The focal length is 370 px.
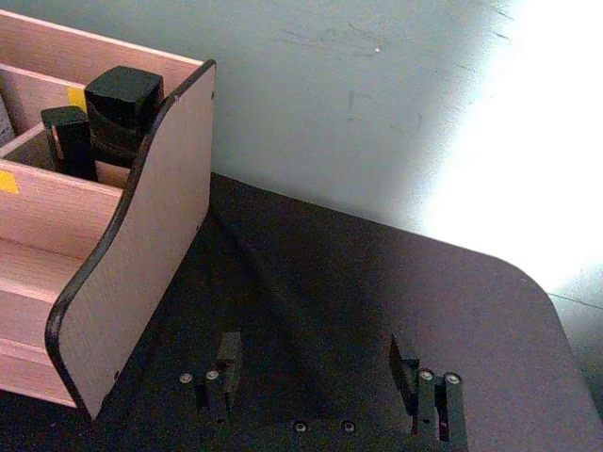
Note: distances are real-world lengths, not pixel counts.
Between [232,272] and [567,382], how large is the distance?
273mm

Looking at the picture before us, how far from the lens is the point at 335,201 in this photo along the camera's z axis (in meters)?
0.398

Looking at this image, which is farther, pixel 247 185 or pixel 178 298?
pixel 247 185

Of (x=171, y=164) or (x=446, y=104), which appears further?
(x=446, y=104)

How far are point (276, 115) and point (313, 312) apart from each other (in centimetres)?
18.4

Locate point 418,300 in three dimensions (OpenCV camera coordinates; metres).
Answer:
(0.102, 0.064, 0.315)

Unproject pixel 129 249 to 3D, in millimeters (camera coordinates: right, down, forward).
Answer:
(-88, 12, 192)

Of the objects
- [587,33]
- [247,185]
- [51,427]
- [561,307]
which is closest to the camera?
[51,427]

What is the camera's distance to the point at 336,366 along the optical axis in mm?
254

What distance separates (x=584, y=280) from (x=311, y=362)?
1.129 ft

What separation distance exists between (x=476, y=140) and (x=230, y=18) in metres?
0.233

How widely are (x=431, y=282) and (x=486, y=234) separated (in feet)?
0.345

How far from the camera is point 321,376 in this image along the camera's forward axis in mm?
247

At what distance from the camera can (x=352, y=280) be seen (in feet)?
1.030

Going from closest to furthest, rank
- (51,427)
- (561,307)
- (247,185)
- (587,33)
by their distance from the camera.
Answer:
1. (51,427)
2. (587,33)
3. (247,185)
4. (561,307)

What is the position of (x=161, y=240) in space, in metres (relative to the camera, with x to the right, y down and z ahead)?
(-0.088, 0.009, 0.238)

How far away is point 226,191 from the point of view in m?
0.360

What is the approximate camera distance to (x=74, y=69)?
26.4cm

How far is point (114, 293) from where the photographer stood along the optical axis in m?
0.188

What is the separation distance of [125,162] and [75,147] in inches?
1.23

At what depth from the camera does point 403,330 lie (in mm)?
289

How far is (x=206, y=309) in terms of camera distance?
265mm

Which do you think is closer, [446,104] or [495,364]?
[495,364]
